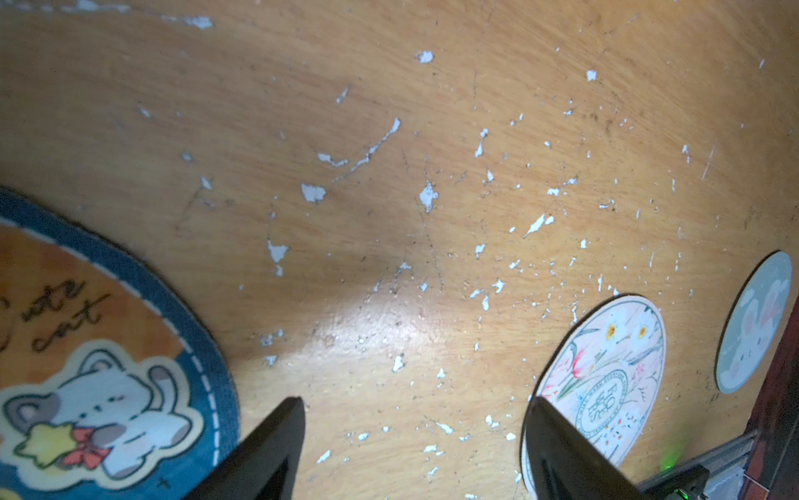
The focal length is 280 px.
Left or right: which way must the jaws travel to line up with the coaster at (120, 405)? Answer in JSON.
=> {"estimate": "left"}
